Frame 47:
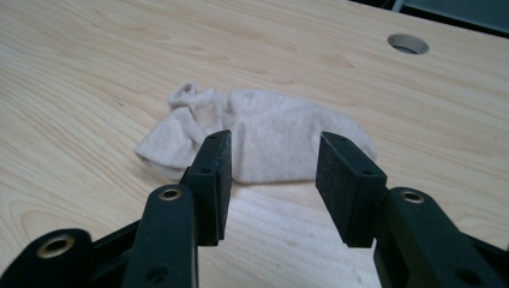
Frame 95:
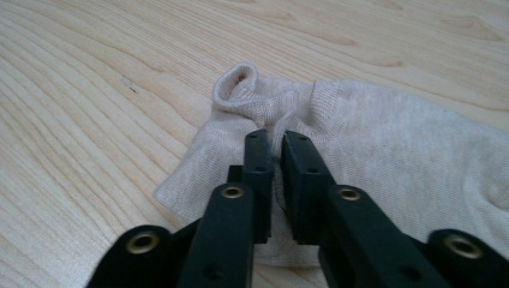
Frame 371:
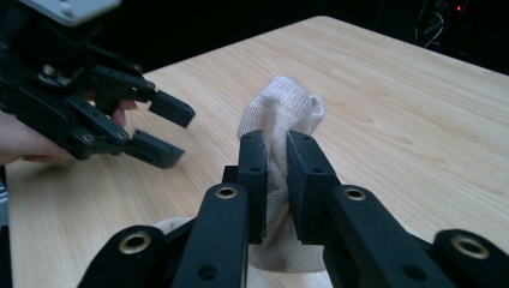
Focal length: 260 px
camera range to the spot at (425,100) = 33.9 cm.
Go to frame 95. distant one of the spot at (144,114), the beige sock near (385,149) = The spot at (144,114).
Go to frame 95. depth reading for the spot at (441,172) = 10.9 cm.
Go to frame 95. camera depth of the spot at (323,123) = 10.8 cm.
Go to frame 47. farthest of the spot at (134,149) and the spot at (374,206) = The spot at (134,149).
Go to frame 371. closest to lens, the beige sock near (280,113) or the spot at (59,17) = The beige sock near (280,113).
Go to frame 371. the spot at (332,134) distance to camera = 29.6 cm.
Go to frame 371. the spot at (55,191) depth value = 25.3 cm.
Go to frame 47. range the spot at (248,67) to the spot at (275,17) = 12.6 cm.
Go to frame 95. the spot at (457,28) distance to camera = 18.3 cm.
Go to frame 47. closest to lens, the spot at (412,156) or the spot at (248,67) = The spot at (412,156).
